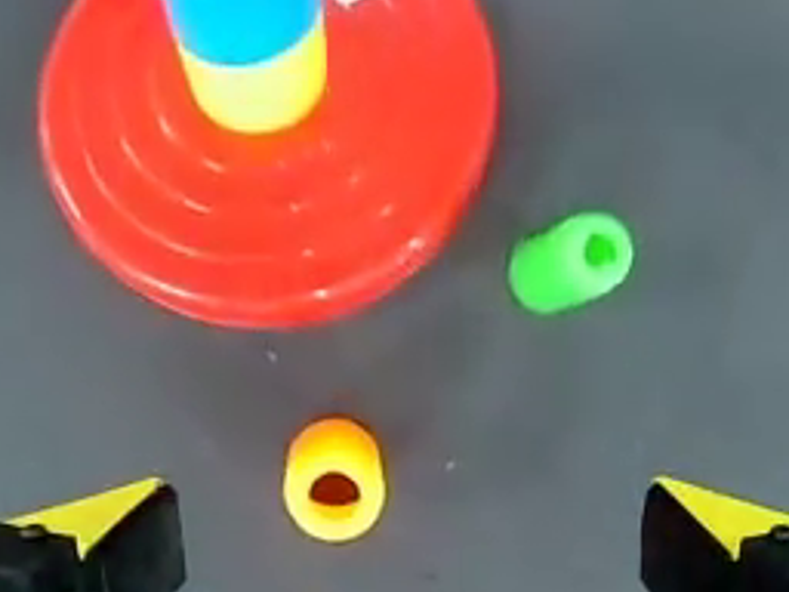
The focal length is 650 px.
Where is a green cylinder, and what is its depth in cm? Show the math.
Position in the image: (571, 263)
Endpoints: (553, 226), (590, 301)
Apparent size = sqrt((590 - 553)^2 + (301 - 226)^2) = 84 px
Actual size: about 2.5 cm
Distance = focal length * actual size / apparent size = 650 * 2.5 / 84 = 19.3 cm
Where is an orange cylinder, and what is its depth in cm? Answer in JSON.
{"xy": [337, 473], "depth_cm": 17.6}
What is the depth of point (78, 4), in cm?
20.5
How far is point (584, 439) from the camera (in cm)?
22.9
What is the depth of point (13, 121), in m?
0.22
